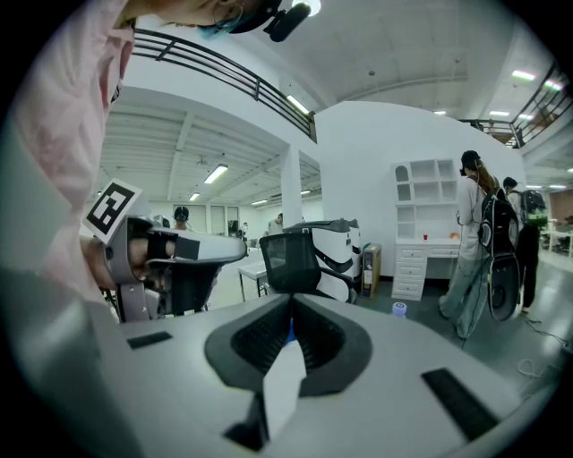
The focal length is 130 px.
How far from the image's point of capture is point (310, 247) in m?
1.175

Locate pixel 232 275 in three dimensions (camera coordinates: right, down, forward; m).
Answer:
(-1.607, 1.274, 3.314)

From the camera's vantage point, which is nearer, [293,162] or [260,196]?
[293,162]

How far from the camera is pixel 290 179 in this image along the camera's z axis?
6.347ft

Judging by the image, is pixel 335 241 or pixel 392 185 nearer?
pixel 335 241

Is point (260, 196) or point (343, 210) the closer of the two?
point (343, 210)

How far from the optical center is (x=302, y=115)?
2.498 m

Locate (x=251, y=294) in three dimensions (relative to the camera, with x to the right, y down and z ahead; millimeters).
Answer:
(-721, 1176, 2153)

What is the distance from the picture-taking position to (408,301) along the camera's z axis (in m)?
1.243

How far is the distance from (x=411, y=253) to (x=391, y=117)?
7.351ft

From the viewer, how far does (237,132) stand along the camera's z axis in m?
1.785

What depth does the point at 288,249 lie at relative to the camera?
109.2cm

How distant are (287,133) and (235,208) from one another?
4967 millimetres

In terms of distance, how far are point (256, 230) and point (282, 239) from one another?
5267 mm

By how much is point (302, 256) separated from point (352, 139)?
235.8 cm

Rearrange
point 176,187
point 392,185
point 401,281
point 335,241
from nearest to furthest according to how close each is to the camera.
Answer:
point 335,241 < point 401,281 < point 392,185 < point 176,187

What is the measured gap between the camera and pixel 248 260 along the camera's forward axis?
12.886 ft

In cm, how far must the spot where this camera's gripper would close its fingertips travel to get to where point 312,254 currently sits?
107.2

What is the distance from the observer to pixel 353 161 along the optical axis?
2.150 meters

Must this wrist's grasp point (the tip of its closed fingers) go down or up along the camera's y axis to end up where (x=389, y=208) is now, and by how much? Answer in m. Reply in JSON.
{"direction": "up", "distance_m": 0.346}

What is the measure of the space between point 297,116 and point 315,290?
10.461ft

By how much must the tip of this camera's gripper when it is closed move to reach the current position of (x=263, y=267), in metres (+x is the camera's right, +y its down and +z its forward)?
(-0.382, 0.482, 1.652)

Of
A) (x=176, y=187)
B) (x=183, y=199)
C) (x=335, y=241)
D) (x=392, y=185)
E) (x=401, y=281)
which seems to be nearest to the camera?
(x=335, y=241)

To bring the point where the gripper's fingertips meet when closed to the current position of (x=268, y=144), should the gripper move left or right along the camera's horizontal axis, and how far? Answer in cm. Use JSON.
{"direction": "left", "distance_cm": 44.8}

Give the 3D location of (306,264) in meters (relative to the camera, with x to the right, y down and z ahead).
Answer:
(0.118, 0.309, 1.100)

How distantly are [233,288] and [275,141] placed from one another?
280.0cm

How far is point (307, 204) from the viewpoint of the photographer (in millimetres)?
5323
